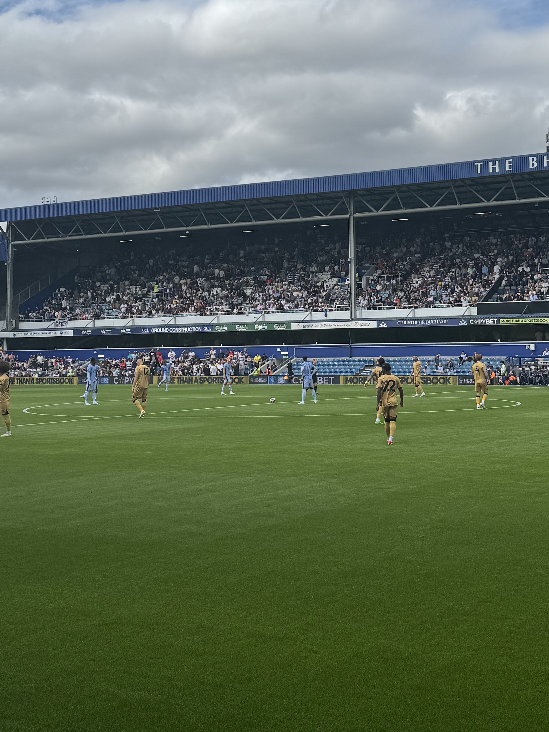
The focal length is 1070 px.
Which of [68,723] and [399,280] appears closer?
[68,723]

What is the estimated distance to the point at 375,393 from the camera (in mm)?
42266

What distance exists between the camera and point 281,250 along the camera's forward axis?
76202 mm

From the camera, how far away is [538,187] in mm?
60372

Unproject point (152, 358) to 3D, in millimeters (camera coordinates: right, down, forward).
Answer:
(-7343, -549, 65777)

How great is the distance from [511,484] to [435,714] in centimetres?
928

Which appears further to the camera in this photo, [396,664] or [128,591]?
[128,591]

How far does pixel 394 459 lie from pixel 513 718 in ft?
41.7

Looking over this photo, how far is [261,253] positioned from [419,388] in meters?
33.0

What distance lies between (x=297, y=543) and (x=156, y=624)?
10.3 feet

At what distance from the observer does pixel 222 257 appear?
7808 cm

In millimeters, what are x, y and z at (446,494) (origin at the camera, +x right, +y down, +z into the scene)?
(2248, 1647, 14228)

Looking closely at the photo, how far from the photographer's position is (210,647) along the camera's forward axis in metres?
7.48

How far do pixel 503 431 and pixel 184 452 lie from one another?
7.70m

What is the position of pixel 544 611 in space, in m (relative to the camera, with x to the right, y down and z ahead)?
(2.00, 1.80, 8.18)

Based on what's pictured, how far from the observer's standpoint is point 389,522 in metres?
12.2

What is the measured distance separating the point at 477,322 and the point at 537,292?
3.94 meters

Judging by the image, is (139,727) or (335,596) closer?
(139,727)

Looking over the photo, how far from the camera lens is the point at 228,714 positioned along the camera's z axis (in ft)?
20.3

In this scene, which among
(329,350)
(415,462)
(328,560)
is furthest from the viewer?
(329,350)

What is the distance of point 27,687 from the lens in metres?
6.76

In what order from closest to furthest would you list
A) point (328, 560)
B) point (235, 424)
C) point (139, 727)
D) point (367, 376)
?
point (139, 727) → point (328, 560) → point (235, 424) → point (367, 376)

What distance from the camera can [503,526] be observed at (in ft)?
38.5
